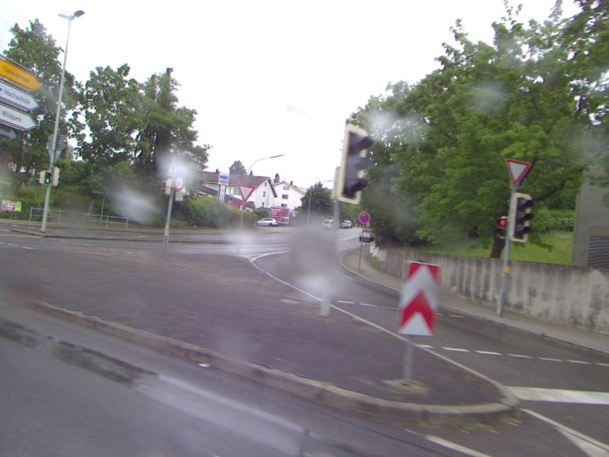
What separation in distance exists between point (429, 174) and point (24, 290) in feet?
67.2

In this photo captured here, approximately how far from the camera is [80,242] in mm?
21425

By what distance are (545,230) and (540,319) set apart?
118 ft

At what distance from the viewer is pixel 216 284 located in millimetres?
11611

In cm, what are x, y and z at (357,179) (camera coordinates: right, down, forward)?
(92, -82, 867)

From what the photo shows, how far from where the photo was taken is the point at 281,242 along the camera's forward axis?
4835 centimetres

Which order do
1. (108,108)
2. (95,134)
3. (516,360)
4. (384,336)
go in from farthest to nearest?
(95,134) → (108,108) → (516,360) → (384,336)

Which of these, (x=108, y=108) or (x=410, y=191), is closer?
(x=410, y=191)

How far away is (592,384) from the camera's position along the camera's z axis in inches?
305

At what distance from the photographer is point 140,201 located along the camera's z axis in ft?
161

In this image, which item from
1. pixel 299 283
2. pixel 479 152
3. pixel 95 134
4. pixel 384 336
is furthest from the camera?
pixel 95 134

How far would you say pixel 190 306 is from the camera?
8.36m

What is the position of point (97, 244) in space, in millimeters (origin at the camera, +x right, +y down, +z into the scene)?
(-9580, 699, 21681)

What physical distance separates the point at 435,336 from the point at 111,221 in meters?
42.5

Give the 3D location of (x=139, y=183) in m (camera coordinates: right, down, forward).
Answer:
(-14.37, -3.71, 40.91)

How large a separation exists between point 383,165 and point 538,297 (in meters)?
26.9

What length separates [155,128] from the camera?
46675 millimetres

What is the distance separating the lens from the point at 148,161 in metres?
50.3

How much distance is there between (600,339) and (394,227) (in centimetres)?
3097

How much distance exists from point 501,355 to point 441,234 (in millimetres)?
11754

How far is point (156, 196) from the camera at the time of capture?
153 feet

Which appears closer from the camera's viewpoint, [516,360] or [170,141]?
[516,360]

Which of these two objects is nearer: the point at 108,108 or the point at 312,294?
the point at 312,294
